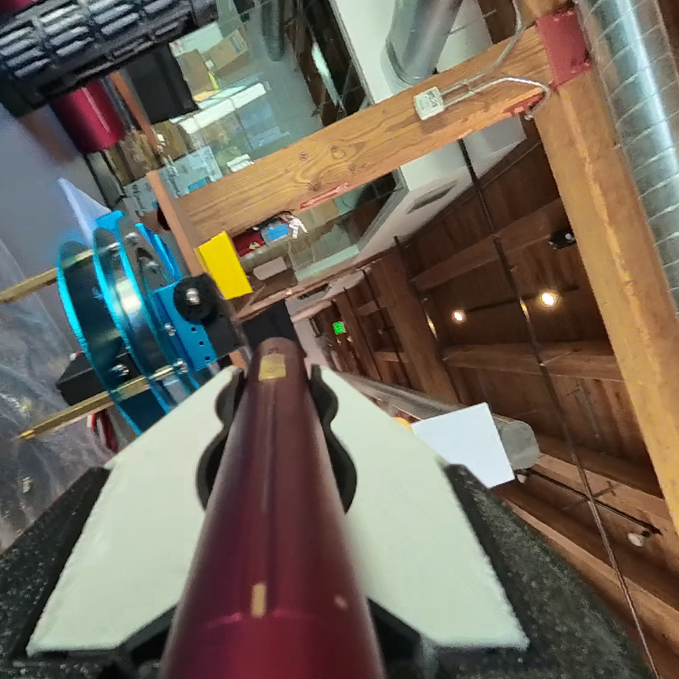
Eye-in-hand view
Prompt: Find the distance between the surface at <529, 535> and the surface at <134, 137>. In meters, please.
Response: 4.757 meters

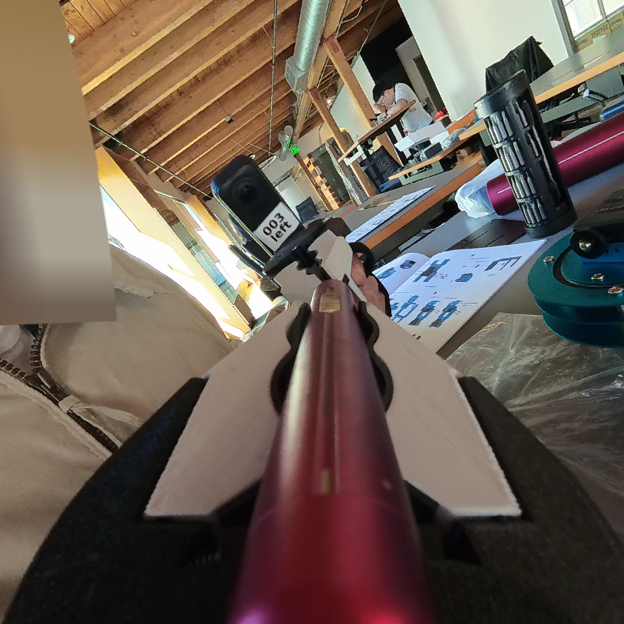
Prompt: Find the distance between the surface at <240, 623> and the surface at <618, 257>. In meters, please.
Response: 0.244 meters

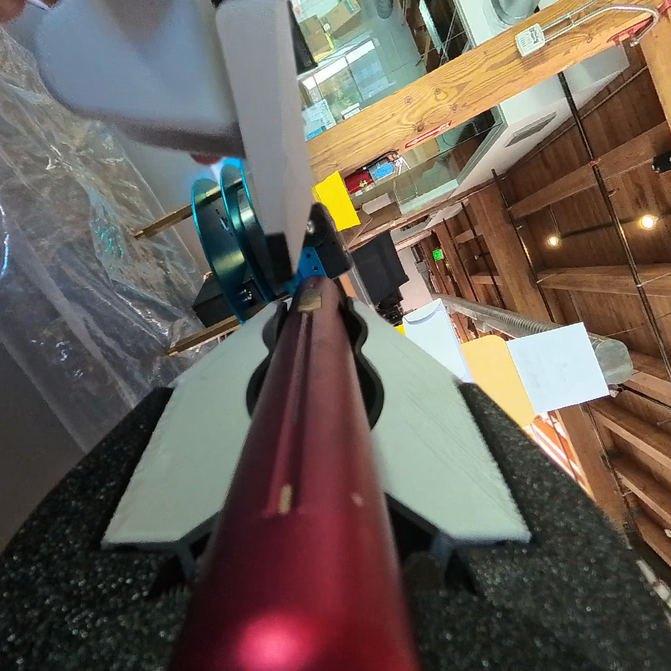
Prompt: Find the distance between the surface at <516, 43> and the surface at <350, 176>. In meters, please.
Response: 1.136 meters

